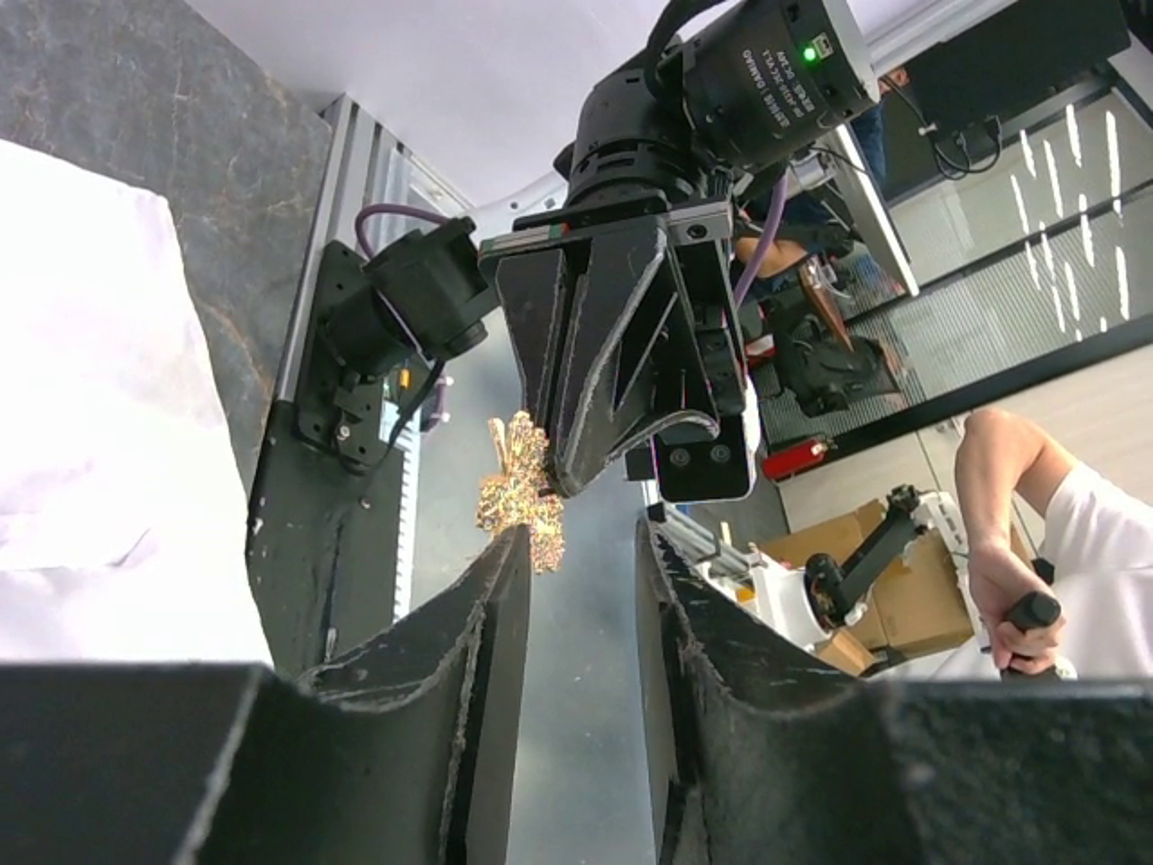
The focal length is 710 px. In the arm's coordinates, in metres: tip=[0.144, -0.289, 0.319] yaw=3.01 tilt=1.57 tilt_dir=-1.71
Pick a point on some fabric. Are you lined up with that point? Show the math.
Fabric: pixel (121, 494)
Going straight down, the gripper lands at: (23, 762)
Gap right in the picture ≈ -0.013 m (measured in the arm's xy plane; from this camera angle, the point appears right of the landing spot)
Gap up in the picture ≈ 0.130 m
Picture right, in the arm's axes = (cos(yaw), sin(yaw)) = (cos(3.01), sin(3.01)) = (-0.991, 0.131)
Picture up, in the arm's axes = (-sin(yaw), cos(yaw)) = (-0.131, -0.991)
Move = gap right * picture right + gap up * picture up = -0.013 * (-0.991, 0.131) + 0.130 * (-0.131, -0.991) = (-0.004, -0.131) m
New position = tip + move = (0.144, -0.289) + (-0.004, -0.131) = (0.140, -0.420) m
Distance to move = sqrt((-0.004)^2 + (-0.131)^2) = 0.131 m
Lined up (within 0.02 m)? 0.131 >= 0.02, so no
